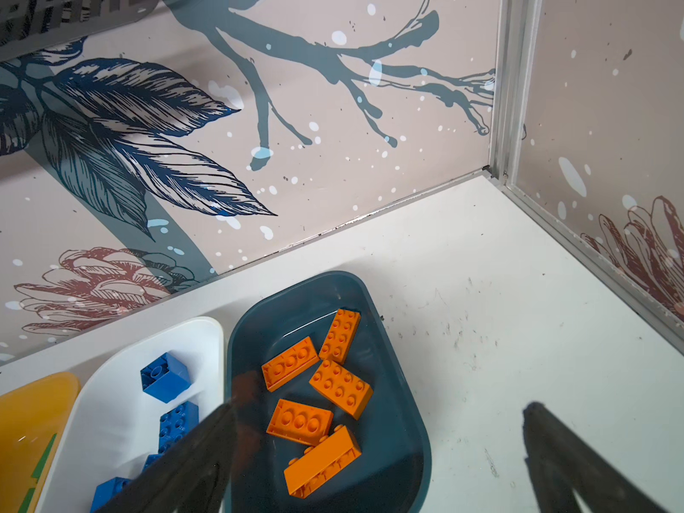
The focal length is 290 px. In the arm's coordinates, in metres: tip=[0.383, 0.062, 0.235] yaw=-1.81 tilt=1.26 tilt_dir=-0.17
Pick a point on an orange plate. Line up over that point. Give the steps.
Orange plate: pixel (297, 358)
Where the gripper would land: (427, 493)
Offset right in the picture ≈ -0.144 m
Offset up in the picture ≈ 0.131 m
Picture right, in the arm's axes = (cos(yaw), sin(yaw)) = (cos(-1.81), sin(-1.81)) = (-0.237, -0.972)
Picture up, in the arm's axes = (-sin(yaw), cos(yaw)) = (0.972, -0.237)
Move = offset right × picture right + offset up × picture up = -0.144 × (-0.237, -0.972) + 0.131 × (0.972, -0.237) = (0.161, 0.109) m
Goal = tip + move = (0.383, 0.062) + (0.161, 0.109) = (0.544, 0.171) m
Length of the move = √(0.161² + 0.109²) = 0.194 m
Lined up already (within 0.02 m)? 0.194 ≥ 0.02, so no
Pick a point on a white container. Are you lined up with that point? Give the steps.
White container: pixel (109, 440)
Where the gripper would land: (427, 493)
Offset right in the picture ≈ -0.348 m
Offset up in the picture ≈ 0.058 m
Picture right, in the arm's axes = (cos(yaw), sin(yaw)) = (cos(-1.81), sin(-1.81)) = (-0.237, -0.972)
Picture up, in the arm's axes = (-sin(yaw), cos(yaw)) = (0.972, -0.237)
Move = offset right × picture right + offset up × picture up = -0.348 × (-0.237, -0.972) + 0.058 × (0.972, -0.237) = (0.139, 0.325) m
Goal = tip + move = (0.383, 0.062) + (0.139, 0.325) = (0.522, 0.387) m
Length of the move = √(0.139² + 0.325²) = 0.353 m
Lined up (within 0.02 m)? 0.353 ≥ 0.02, so no
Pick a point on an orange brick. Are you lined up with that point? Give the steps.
Orange brick: pixel (346, 390)
Where the gripper would land: (427, 493)
Offset right in the picture ≈ -0.079 m
Offset up in the picture ≈ 0.088 m
Picture right, in the arm's axes = (cos(yaw), sin(yaw)) = (cos(-1.81), sin(-1.81)) = (-0.237, -0.972)
Picture up, in the arm's axes = (-sin(yaw), cos(yaw)) = (0.972, -0.237)
Move = offset right × picture right + offset up × picture up = -0.079 × (-0.237, -0.972) + 0.088 × (0.972, -0.237) = (0.104, 0.056) m
Goal = tip + move = (0.383, 0.062) + (0.104, 0.056) = (0.487, 0.118) m
Length of the move = √(0.104² + 0.056²) = 0.118 m
Lined up (within 0.02 m)? 0.118 ≥ 0.02, so no
